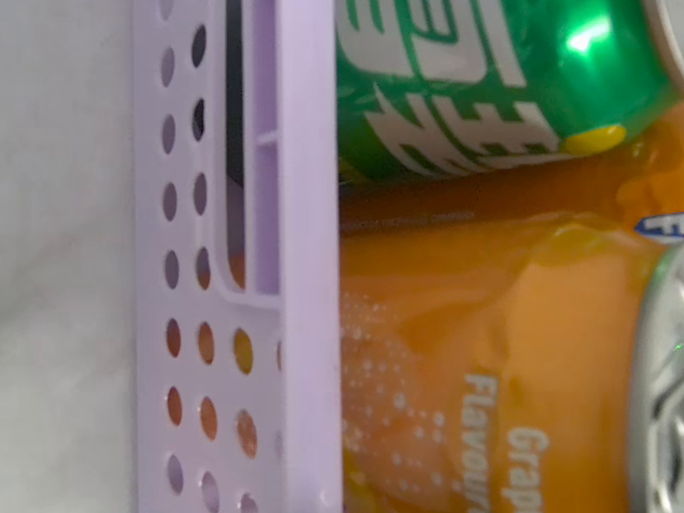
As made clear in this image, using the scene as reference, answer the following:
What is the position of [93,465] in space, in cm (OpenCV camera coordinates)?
(-6.3, 5.0, 13.4)

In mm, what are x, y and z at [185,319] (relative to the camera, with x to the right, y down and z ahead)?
(-35, 13, 121)

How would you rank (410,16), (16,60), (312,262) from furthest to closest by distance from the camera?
(16,60)
(410,16)
(312,262)

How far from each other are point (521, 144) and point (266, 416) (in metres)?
0.07

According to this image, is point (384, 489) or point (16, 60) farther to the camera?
point (16, 60)

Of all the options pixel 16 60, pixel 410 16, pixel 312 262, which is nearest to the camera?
pixel 312 262

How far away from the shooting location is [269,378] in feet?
0.31

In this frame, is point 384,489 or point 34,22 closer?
point 384,489

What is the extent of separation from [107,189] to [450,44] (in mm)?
91

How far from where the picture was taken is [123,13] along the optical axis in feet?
0.47

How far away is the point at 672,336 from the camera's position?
0.08 metres

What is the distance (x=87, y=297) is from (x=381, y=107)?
0.276ft

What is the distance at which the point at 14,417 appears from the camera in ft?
0.40

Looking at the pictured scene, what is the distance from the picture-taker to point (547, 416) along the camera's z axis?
0.262ft

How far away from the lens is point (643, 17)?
0.09m

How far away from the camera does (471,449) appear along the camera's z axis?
84 mm

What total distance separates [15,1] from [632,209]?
144 millimetres

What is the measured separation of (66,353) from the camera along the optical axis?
0.427ft

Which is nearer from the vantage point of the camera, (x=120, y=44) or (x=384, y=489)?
(x=384, y=489)

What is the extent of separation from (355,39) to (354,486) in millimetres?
78

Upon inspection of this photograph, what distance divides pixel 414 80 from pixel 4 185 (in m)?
0.09

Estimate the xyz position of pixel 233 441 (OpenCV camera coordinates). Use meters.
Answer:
(-0.021, 0.034, 0.106)

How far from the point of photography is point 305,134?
0.257 feet
